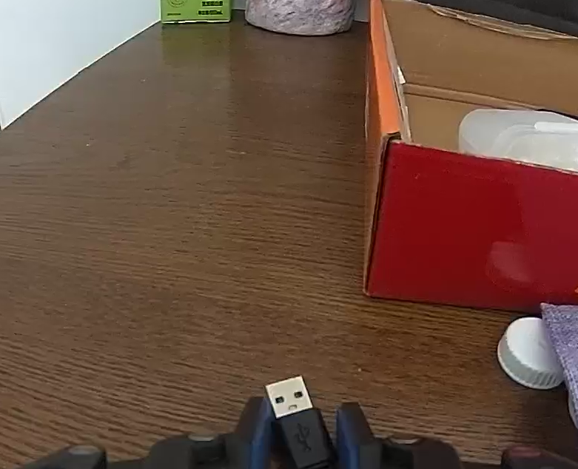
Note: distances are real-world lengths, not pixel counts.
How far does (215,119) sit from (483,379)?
23.9 cm

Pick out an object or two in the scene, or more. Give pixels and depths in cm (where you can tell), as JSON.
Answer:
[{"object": "clear plastic tub", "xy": [548, 138]}, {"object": "red cardboard box", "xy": [570, 242], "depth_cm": 18.8}, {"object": "black USB cable", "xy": [303, 441]}]

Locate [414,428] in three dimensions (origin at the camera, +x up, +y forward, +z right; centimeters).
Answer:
(-6.4, 17.3, 4.2)

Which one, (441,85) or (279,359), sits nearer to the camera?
(279,359)

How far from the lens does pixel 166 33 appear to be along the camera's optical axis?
516 millimetres

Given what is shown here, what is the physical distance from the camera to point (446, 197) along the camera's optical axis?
0.186 metres

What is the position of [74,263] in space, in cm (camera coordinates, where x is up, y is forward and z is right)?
(-1.2, 23.5, -9.6)

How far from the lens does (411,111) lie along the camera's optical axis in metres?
0.369

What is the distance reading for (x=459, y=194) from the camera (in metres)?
0.184

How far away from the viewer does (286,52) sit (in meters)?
0.469

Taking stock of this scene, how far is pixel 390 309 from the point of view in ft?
0.716

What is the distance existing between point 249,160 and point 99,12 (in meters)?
0.488

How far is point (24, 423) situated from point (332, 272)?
0.138 meters

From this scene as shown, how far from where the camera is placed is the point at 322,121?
356mm

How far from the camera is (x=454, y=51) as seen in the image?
37.4cm

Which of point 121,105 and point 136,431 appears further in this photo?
point 121,105

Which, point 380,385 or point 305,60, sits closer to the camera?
point 380,385

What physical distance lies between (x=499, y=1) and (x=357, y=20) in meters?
0.164
